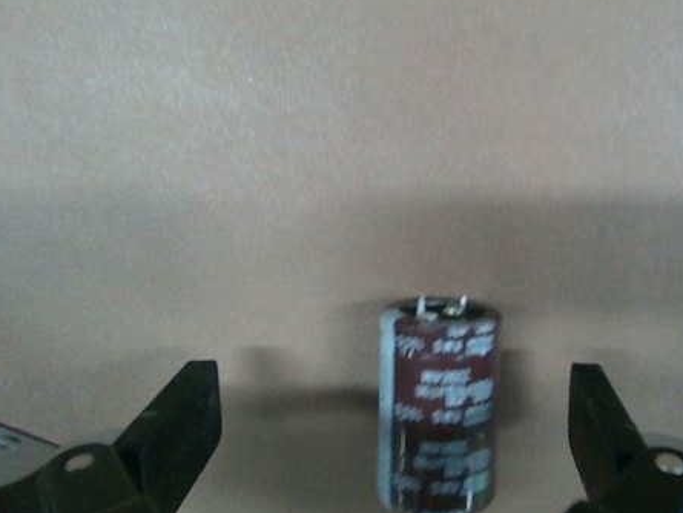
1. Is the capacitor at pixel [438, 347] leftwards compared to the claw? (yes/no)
No
